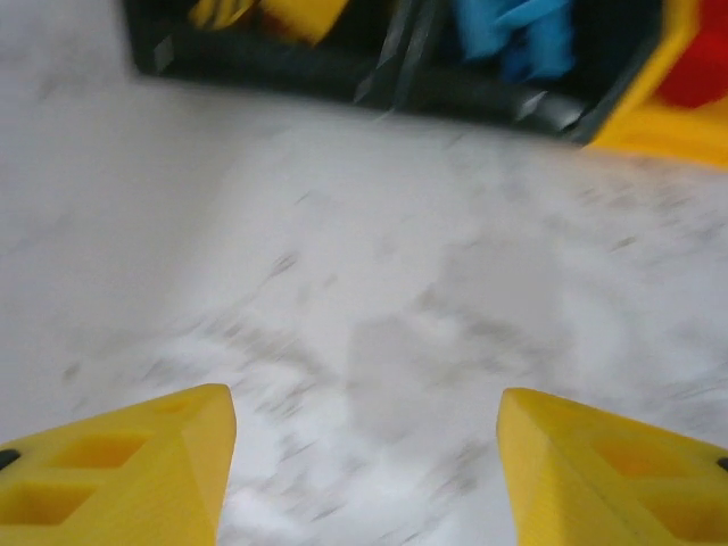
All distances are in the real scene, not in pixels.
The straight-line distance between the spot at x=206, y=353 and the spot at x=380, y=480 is 12.2 centimetres.
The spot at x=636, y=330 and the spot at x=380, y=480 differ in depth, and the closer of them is the spot at x=380, y=480.
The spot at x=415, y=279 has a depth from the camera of 25.9 centimetres.
